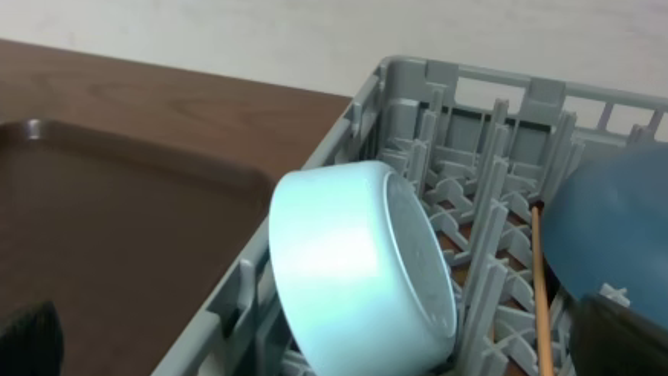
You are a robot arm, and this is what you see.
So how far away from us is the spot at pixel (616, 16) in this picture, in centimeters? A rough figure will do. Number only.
51
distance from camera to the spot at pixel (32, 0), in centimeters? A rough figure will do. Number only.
67
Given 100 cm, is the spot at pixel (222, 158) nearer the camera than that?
Yes.
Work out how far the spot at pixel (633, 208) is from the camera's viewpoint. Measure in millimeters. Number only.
274
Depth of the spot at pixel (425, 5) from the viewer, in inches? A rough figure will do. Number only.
22
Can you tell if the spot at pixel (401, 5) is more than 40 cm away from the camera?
Yes.
